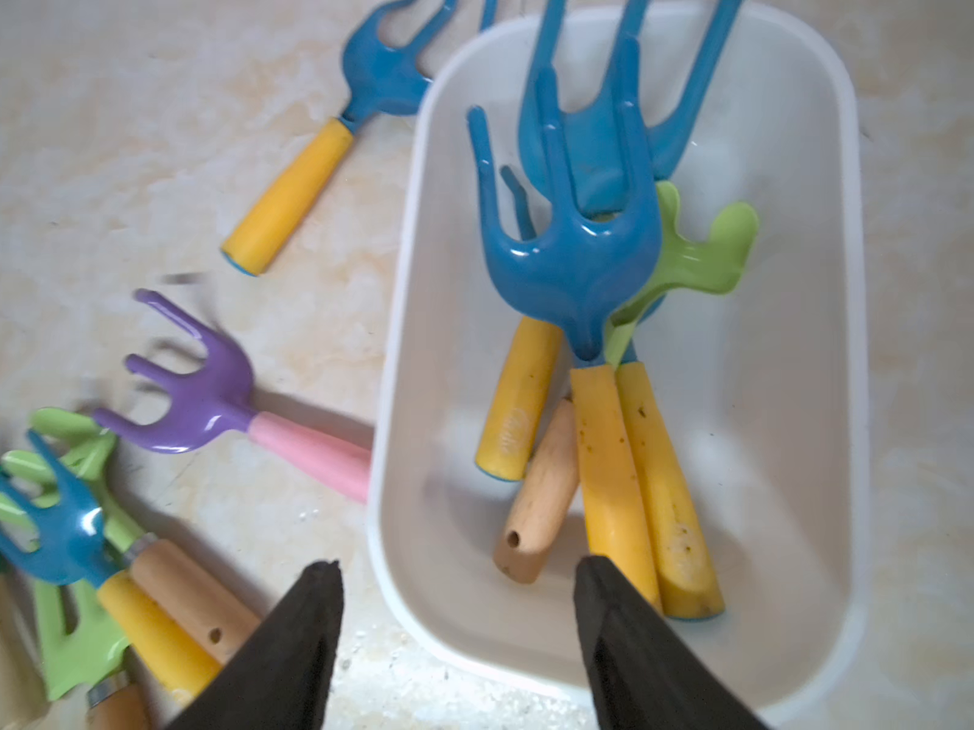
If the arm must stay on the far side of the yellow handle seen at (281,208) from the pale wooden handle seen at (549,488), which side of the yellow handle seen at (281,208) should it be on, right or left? left
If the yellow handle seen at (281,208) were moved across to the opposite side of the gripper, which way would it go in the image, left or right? right
